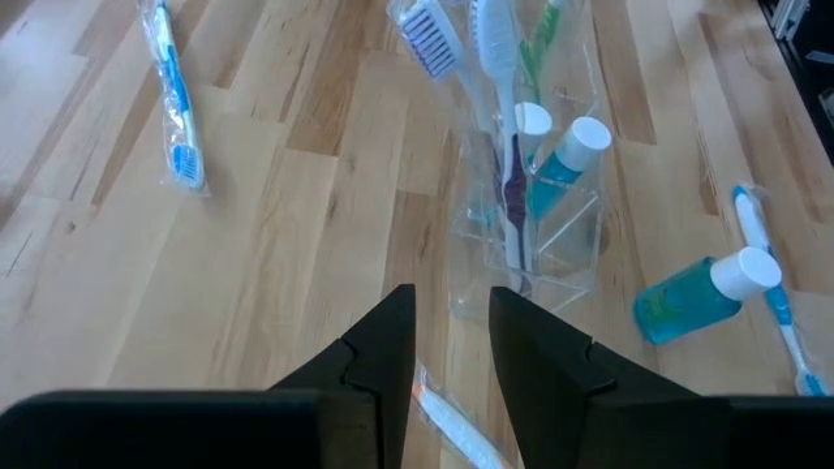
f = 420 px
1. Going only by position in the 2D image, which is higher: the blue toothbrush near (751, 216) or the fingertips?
the blue toothbrush near (751, 216)
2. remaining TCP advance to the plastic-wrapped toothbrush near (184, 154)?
18.0 cm
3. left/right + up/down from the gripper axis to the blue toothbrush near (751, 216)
right 25.8 cm and down 4.4 cm
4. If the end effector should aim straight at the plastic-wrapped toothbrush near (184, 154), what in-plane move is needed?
left 16.5 cm and up 1.3 cm
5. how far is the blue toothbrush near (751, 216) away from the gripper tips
34.8 cm
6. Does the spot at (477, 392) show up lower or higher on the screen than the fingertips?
lower
